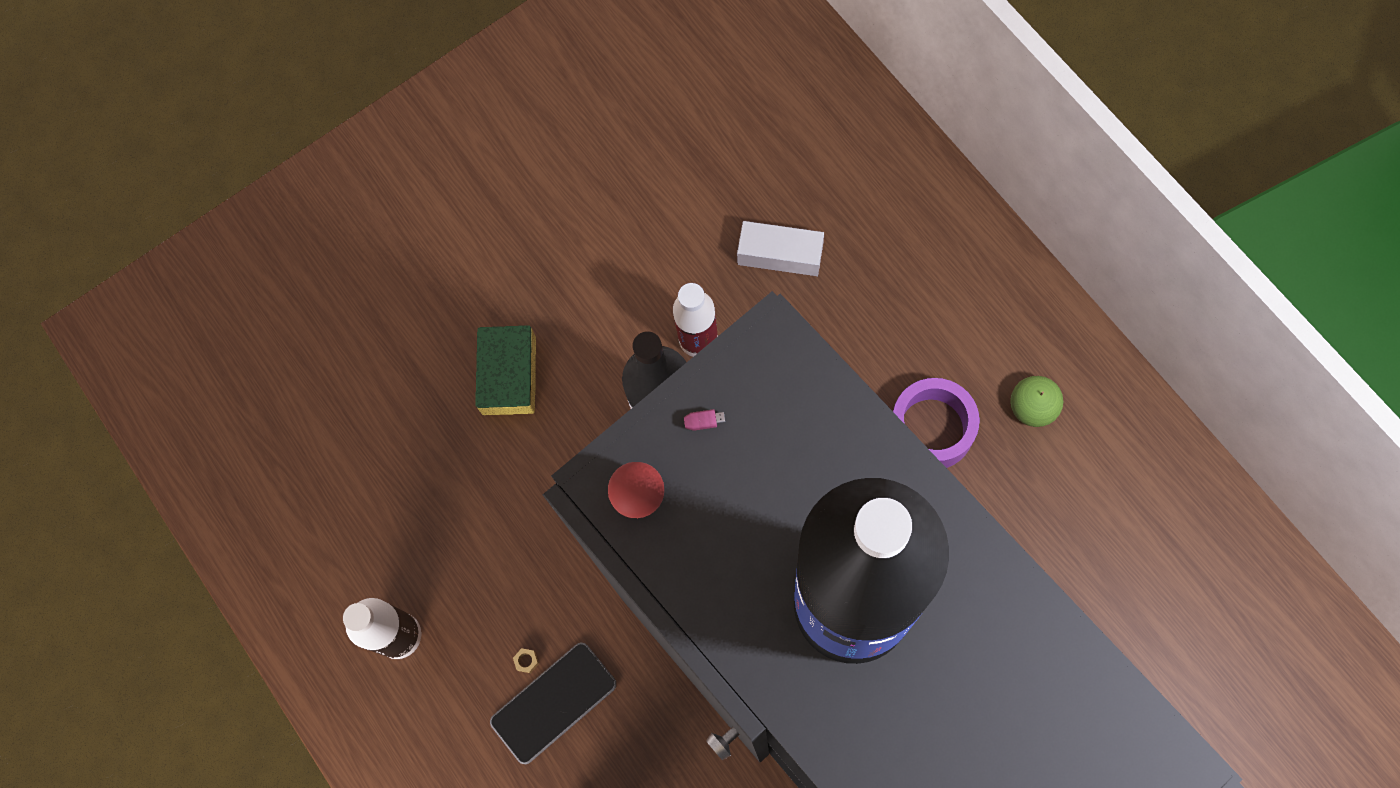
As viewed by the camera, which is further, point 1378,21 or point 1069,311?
point 1378,21

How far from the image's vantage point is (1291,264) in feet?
7.02

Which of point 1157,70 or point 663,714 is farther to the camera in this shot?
point 1157,70

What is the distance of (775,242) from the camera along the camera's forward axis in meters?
1.73

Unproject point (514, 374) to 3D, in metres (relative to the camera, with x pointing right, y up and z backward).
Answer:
(-0.227, 0.024, -1.697)

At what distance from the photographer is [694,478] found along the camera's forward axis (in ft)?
3.52

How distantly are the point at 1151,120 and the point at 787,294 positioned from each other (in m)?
1.31

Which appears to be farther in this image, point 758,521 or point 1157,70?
point 1157,70

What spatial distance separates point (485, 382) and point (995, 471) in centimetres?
62.9

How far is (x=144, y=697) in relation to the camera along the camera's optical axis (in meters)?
2.50

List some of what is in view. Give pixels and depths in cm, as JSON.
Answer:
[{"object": "box", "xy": [780, 248], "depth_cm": 172.5}]

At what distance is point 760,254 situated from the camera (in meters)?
1.73

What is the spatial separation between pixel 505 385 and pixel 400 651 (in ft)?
1.11

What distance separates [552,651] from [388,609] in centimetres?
21.0

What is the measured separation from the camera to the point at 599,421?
1.72m

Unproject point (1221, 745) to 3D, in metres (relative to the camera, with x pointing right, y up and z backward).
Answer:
(0.591, -0.398, -1.570)

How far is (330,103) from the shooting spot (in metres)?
2.82

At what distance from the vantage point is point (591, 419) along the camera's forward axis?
1.72m
